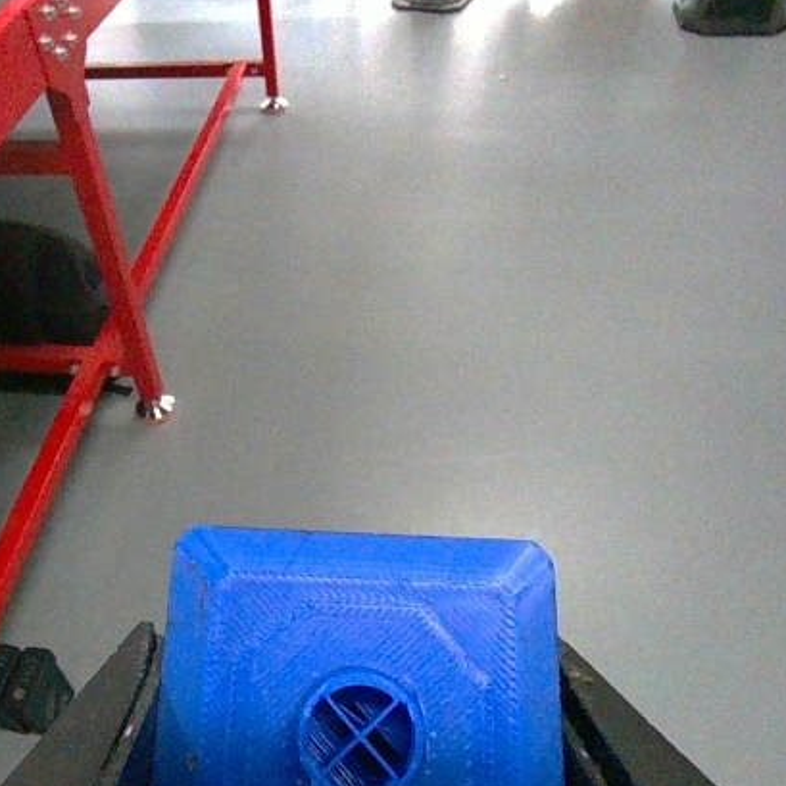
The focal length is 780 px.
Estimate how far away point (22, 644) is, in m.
1.274
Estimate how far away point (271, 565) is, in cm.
8.1
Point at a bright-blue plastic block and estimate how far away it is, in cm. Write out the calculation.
Pixel: (356, 746)
Opposite edges: (160, 714), (560, 714)
Size in pixels = 560 − 160 = 400 px
Physical size ≈ 4.0 cm
Distance = focal length × physical size / size in pixels = 780 × 4.0 / 400 = 7.8 cm
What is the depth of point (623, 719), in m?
0.077
